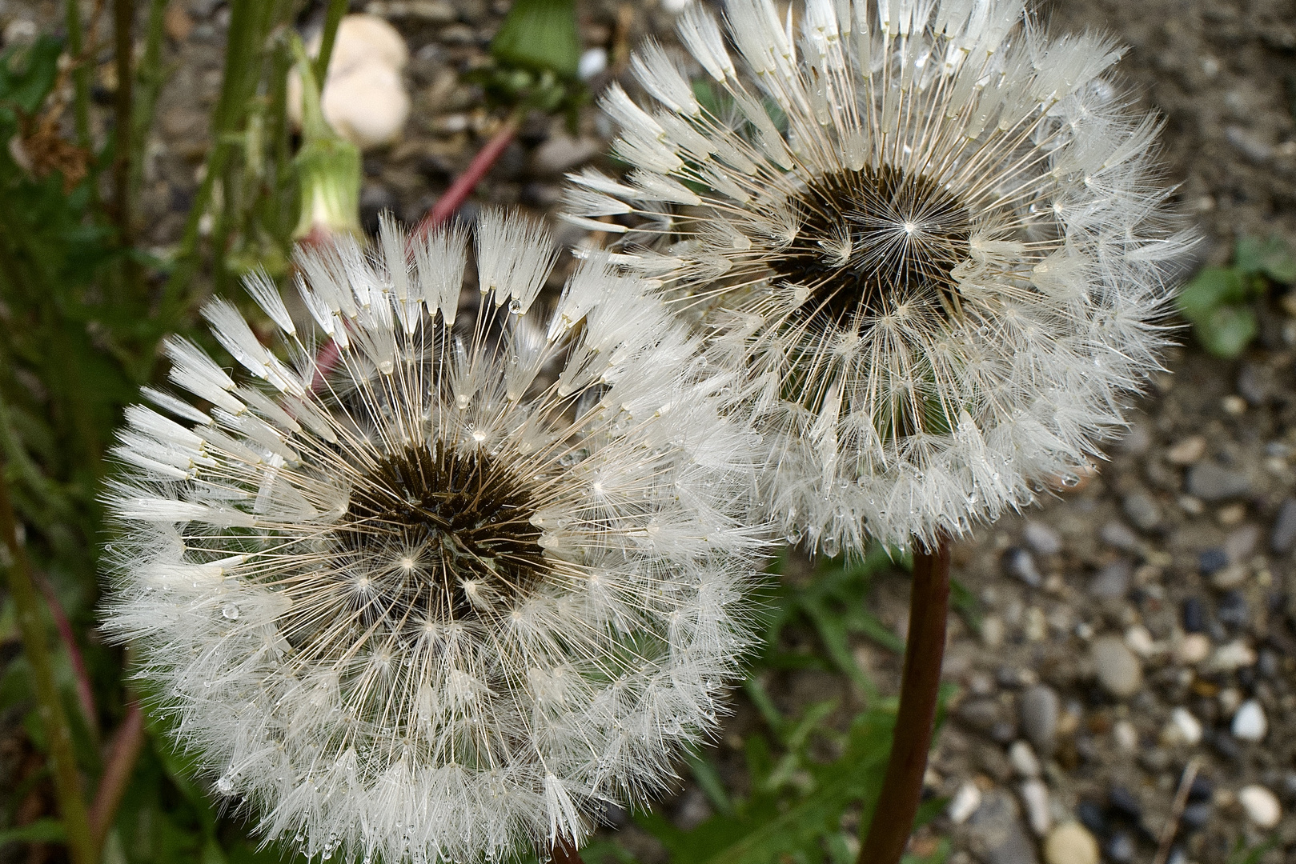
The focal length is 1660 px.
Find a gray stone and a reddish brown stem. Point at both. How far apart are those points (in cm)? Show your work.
Gray stone: pixel (1041, 718), depth ≈ 18.9 cm
Reddish brown stem: pixel (71, 654), depth ≈ 16.6 cm
Gap across the image ≈ 10.3 cm
Depth gap = 18.9 − 16.6 = 2.3 cm
Distance = √(gap across the image² + depth gap²) = √(10.3² + 2.3²) = 10.6 cm
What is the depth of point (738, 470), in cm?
12.2
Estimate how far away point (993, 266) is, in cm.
12.9
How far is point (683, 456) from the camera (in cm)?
12.4
